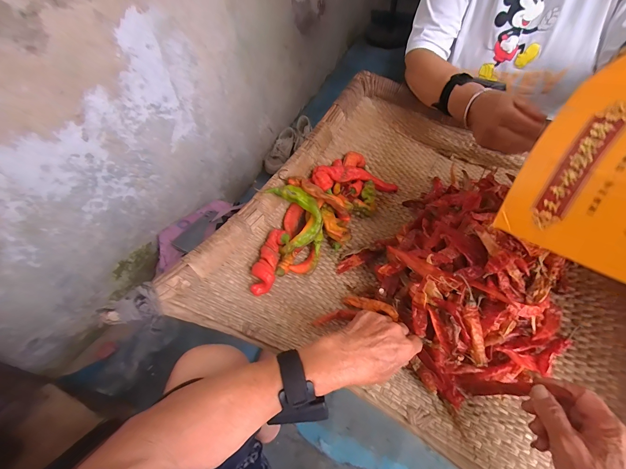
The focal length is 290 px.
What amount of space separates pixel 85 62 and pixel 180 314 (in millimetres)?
443

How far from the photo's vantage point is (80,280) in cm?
61.6

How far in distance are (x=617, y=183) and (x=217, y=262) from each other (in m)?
0.440

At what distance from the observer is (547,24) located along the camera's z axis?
53.6cm

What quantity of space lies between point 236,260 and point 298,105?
3.662 feet

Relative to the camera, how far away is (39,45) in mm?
397

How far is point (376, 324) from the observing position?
34.4 centimetres

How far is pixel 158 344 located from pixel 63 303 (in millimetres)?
248

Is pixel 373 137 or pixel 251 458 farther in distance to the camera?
pixel 373 137

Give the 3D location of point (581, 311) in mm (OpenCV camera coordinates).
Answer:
(405, 117, 441)

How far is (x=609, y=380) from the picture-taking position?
379 millimetres

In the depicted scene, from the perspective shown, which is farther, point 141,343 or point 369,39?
point 369,39

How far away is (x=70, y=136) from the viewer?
49.9cm

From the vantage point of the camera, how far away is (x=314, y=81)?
4.816 ft

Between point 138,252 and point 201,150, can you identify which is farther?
point 201,150

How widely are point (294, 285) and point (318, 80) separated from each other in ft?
4.536

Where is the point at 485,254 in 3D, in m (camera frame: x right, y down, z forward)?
(0.228, 0.026, 0.386)

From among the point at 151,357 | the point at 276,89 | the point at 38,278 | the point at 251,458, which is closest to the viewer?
the point at 251,458

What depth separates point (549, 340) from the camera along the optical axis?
1.363 feet

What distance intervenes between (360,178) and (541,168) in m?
0.363

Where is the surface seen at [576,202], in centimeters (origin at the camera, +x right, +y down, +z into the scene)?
(20.5, -2.5, 22.7)

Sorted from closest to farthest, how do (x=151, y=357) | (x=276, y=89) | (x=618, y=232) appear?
1. (x=618, y=232)
2. (x=151, y=357)
3. (x=276, y=89)

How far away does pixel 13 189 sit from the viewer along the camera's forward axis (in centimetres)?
47.3
